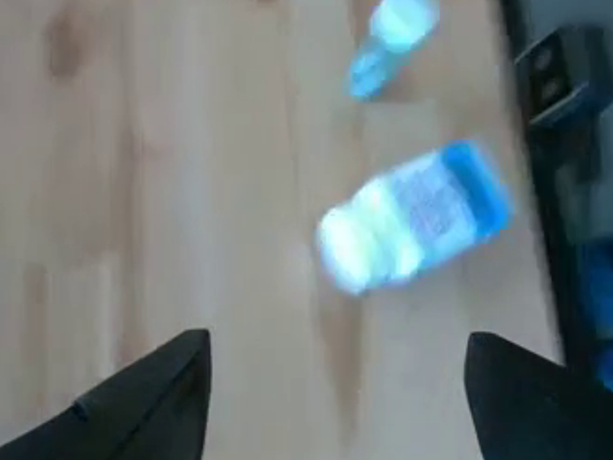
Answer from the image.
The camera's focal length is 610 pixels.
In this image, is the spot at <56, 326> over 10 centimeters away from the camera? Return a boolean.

true

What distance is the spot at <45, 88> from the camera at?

29.7 centimeters

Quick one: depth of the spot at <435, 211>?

28.3 centimeters

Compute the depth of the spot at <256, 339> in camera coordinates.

28.7 centimeters

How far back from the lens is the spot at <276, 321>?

29.2 centimeters

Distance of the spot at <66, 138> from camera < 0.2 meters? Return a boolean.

false

